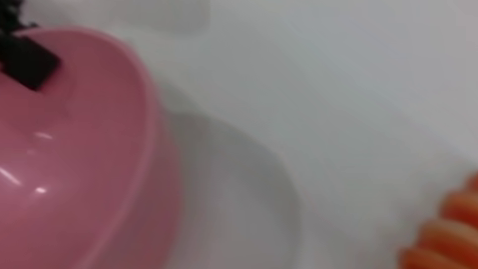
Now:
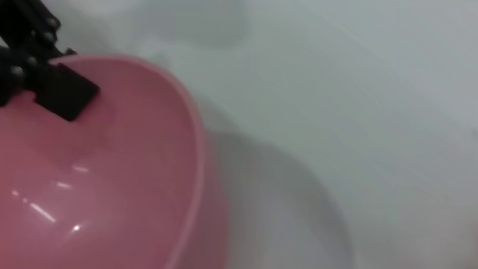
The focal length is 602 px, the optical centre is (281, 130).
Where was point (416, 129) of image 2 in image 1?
[356, 113]
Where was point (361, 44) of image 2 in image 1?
[311, 36]
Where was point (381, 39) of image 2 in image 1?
[329, 32]
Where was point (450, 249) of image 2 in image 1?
[380, 218]
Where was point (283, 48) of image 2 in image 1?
[240, 37]
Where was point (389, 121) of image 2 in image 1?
[333, 105]
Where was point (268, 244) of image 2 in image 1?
[220, 212]
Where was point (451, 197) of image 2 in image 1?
[383, 173]
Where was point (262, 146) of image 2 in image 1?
[218, 125]
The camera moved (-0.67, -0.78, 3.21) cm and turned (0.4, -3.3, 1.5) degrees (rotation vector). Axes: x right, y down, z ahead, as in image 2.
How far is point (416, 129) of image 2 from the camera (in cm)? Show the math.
Same point in image 1: (356, 113)
Lens distortion: small
Corrected for the turn = (356, 113) rotated by (-0.4, 3.3, -1.5) degrees = (391, 115)
Parallax in x = 391 - 416 = -25 px
Pixels from centre = 391 - 281 = 110 px
Depth = (focal length * move right - pixels from centre * move ahead) / parallax = (602 * (-0.67) - 110 * 3.21) / (-25) = (-403.34 - 353.1) / (-25) = -756.44 / (-25) = 30.3 cm
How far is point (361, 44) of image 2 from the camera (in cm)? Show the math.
Same point in image 1: (311, 36)
Lens distortion: small
Corrected for the turn = (311, 36) rotated by (-0.4, 3.3, -1.5) degrees = (343, 39)
Parallax in x = 343 - 361 = -18 px
Pixels from centre = 343 - 281 = 62 px
Depth = (focal length * move right - pixels from centre * move ahead) / parallax = (602 * (-0.67) - 62 * 3.21) / (-18) = (-403.34 - 199.02) / (-18) = -602.36 / (-18) = 33.5 cm
